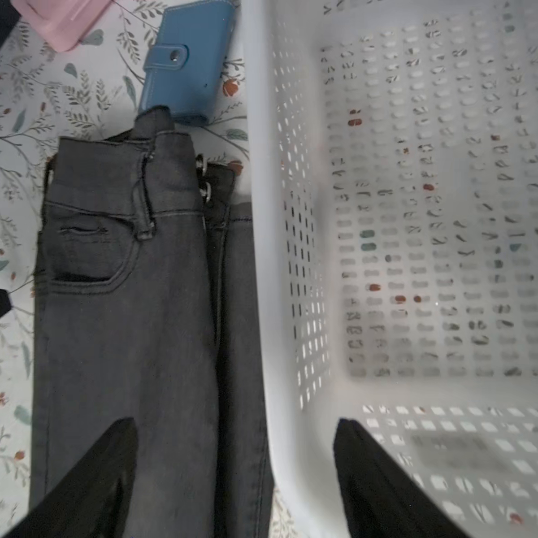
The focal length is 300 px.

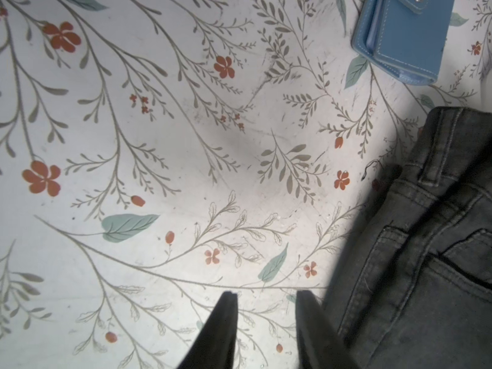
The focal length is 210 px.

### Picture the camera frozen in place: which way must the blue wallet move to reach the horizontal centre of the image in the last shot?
left

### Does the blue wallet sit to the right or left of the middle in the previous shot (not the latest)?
left

